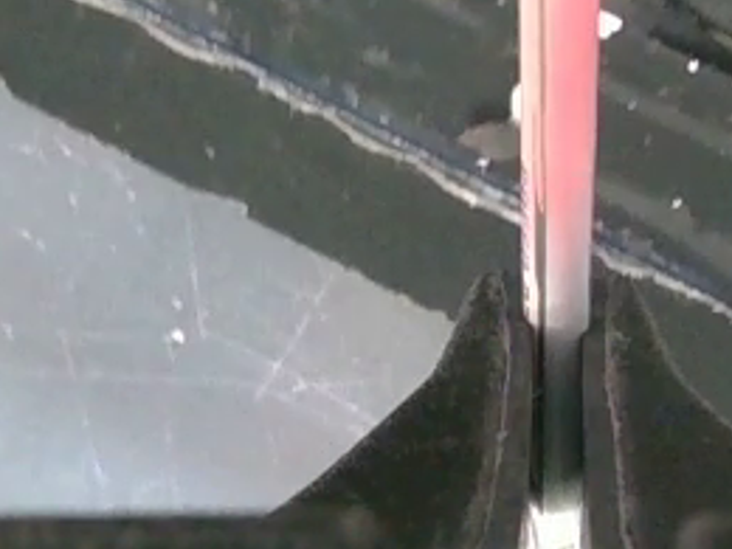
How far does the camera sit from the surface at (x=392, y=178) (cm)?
Roughly 33 centimetres from the viewpoint.
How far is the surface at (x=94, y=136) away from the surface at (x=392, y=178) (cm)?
Around 10 centimetres.
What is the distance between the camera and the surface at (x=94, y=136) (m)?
The camera is 0.38 metres from the surface at (x=94, y=136).
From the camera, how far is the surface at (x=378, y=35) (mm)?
About 305 millimetres.
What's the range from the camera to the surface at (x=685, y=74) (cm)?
I'd say 27 centimetres.
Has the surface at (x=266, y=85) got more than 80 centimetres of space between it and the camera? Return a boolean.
False
